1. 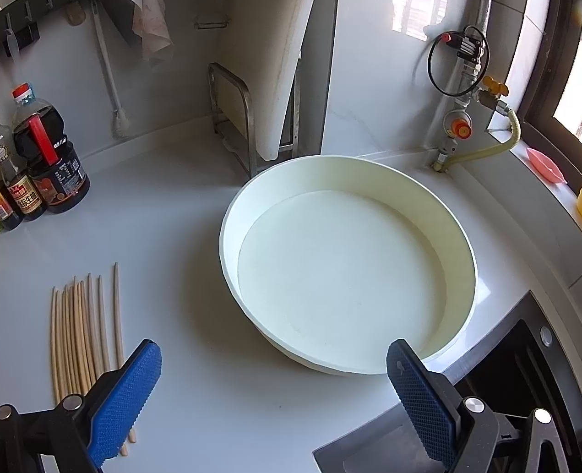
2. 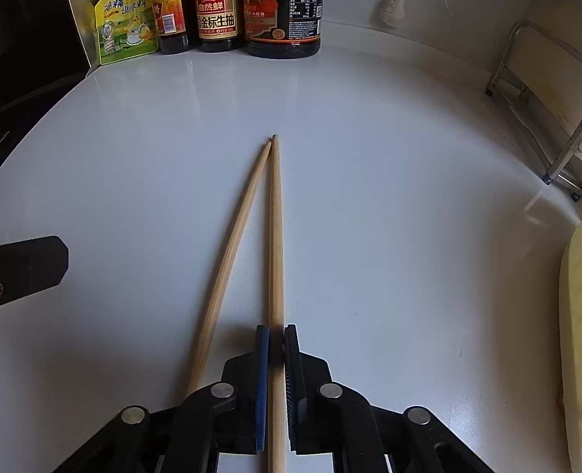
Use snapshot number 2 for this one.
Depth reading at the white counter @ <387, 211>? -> roughly 6.8 in
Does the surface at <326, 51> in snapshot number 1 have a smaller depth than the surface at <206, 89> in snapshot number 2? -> no
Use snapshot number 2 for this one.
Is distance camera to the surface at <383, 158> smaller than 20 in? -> yes
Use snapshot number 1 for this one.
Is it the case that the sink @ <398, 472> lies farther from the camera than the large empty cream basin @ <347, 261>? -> no
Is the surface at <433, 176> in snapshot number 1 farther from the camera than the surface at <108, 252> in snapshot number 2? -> yes
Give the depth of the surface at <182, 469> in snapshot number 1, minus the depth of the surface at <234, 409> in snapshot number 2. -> 4.8 in
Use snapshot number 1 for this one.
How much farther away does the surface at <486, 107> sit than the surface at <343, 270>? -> roughly 2.8 in
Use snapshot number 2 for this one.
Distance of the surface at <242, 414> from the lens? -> roughly 2.6 in
